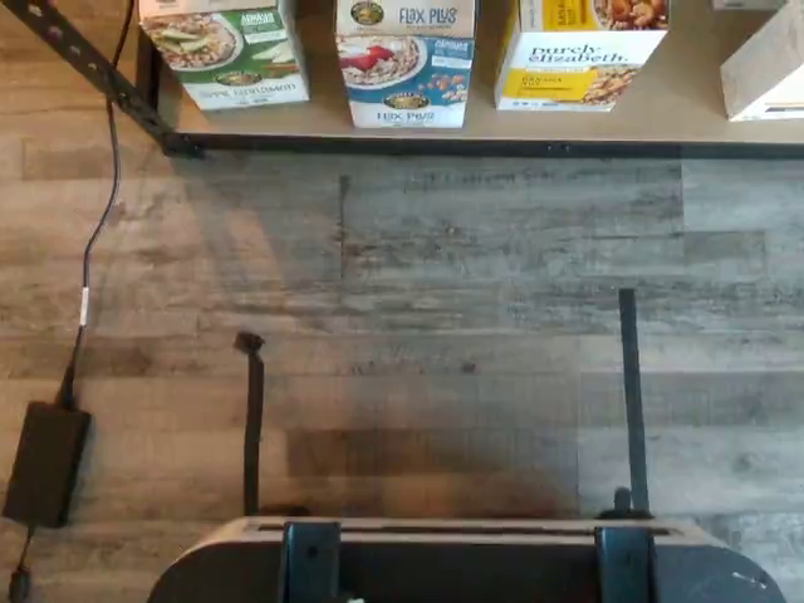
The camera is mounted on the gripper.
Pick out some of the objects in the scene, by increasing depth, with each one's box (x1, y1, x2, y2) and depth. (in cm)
1. white yellow granola box: [495, 0, 671, 112]; 72.1 cm
2. white yellow granola box: [335, 0, 476, 128]; 72.2 cm
3. white yellow granola box: [139, 0, 309, 111]; 74.3 cm
4. white yellow granola box: [721, 0, 804, 121]; 79.0 cm
5. black power adapter: [3, 402, 90, 528]; 90.8 cm

